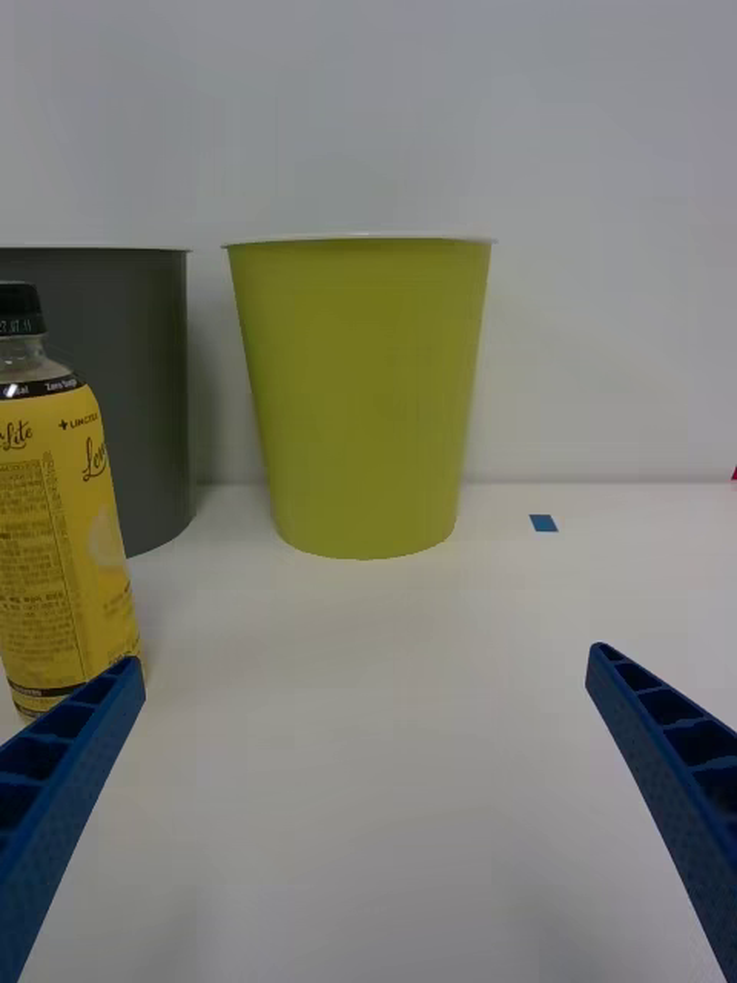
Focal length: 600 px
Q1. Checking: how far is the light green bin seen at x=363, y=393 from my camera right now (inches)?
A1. The distance between the lens and the light green bin seen at x=363, y=393 is 16.3 inches.

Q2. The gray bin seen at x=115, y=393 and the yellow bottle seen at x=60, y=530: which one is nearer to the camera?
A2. Of the yellow bottle seen at x=60, y=530 and the gray bin seen at x=115, y=393, the one nearer the lens is the yellow bottle.

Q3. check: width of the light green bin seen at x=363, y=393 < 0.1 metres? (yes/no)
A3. no

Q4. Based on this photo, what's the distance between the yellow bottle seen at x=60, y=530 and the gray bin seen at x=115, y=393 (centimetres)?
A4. Straight-line distance, the yellow bottle seen at x=60, y=530 to the gray bin seen at x=115, y=393: 19.1 centimetres.

